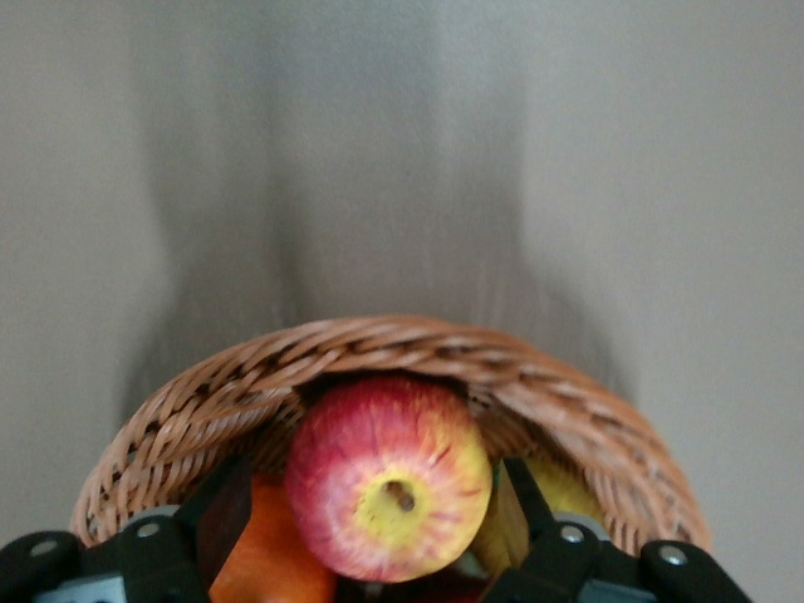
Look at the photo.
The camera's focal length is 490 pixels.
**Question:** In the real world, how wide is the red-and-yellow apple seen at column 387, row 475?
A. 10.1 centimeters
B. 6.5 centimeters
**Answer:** B

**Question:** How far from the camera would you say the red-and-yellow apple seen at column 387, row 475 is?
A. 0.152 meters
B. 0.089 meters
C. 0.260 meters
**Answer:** A

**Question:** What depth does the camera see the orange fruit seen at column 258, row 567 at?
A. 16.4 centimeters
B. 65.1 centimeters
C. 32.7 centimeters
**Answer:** A

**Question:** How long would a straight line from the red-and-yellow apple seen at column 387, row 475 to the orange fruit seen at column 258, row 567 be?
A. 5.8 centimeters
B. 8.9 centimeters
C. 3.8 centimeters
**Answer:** A

